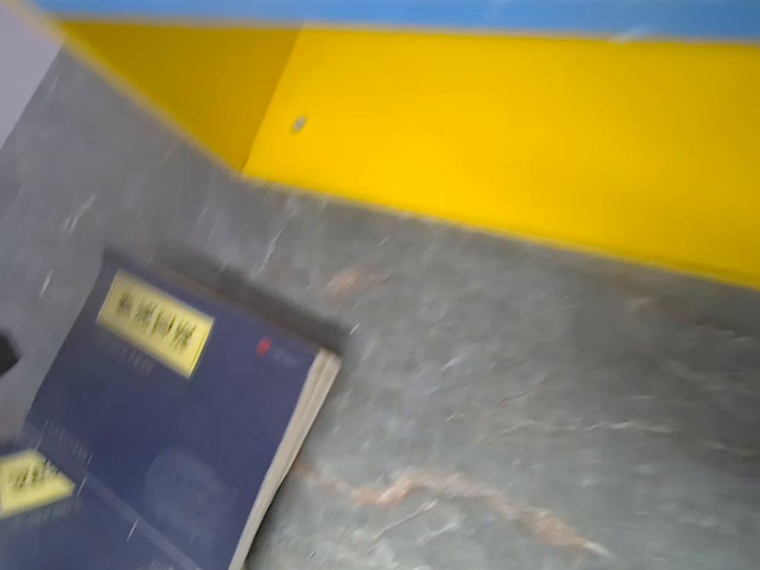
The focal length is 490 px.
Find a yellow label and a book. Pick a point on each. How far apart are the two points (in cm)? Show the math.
Yellow label: at (140, 312), depth ~ 30.3 cm
Book: at (120, 503), depth ~ 27.3 cm
Gap across the image ~ 10.1 cm
Depth gap = 30.3 - 27.3 = 3.0 cm
Distance = sqrt(gap across the image**2 + depth gap**2) = sqrt(10.1**2 + 3.0**2) = 10.5 cm
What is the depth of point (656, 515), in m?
0.200
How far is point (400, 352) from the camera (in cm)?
25.8
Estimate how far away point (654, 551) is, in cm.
19.7
